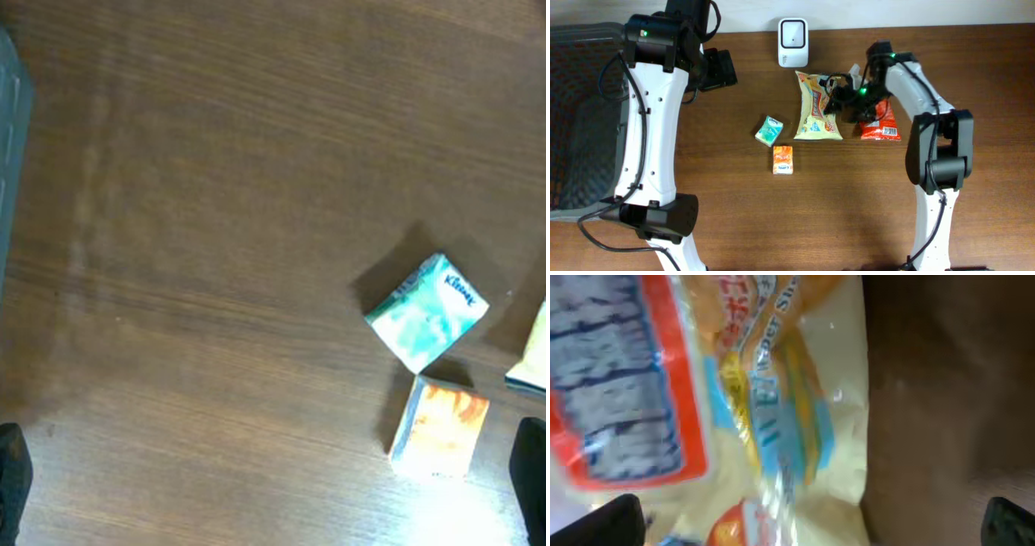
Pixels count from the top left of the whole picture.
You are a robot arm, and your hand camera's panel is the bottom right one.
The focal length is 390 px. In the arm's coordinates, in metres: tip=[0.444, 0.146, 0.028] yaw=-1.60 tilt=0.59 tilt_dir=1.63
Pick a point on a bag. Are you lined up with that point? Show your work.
Bag: at (755, 376)
Going straight down, the gripper lands at: (872, 445)
Offset right in the image ≈ -0.022 m
Offset up in the image ≈ 0.028 m
Image right, in the arm's axes = (cos(yaw), sin(yaw)) = (cos(-1.60), sin(-1.60)) = (-0.029, -1.000)
Image up, in the arm's axes = (-sin(yaw), cos(yaw)) = (1.000, -0.029)
Move = offset right × image right + offset up × image up = -0.022 × (-0.029, -1.000) + 0.028 × (1.000, -0.029) = (0.029, 0.021) m
Target = tip + move = (0.444, 0.146) + (0.029, 0.021) = (0.473, 0.167) m
Length of the move = √(0.029² + 0.021²) = 0.036 m
Lined up (within 0.02 m)? 0.036 ≥ 0.02, so no
